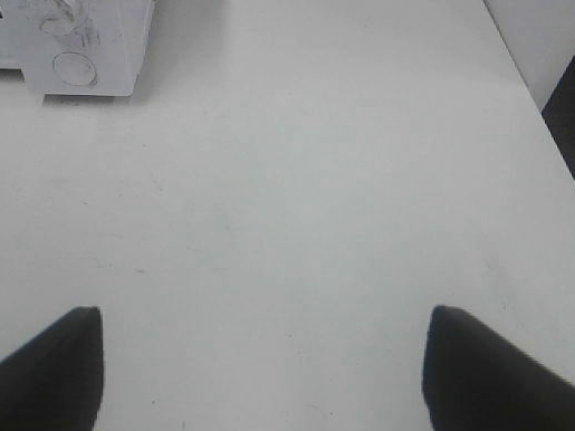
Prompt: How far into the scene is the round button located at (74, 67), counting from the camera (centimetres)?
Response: Looks like 48.4 cm.

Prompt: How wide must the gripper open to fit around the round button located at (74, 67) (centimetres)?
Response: Roughly 3.5 cm.

